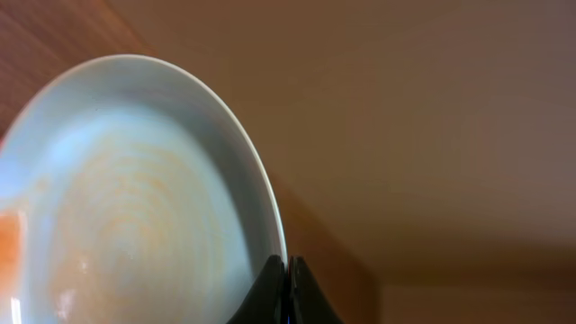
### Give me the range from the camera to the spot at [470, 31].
about 28 cm

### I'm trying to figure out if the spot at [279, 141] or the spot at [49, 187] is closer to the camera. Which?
the spot at [49, 187]

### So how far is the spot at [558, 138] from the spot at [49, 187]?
about 50 cm

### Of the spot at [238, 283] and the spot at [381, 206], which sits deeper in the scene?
the spot at [381, 206]

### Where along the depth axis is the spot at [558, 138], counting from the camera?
about 36 cm

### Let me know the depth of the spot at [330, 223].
about 63 cm

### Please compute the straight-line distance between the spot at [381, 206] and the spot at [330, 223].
about 13 cm

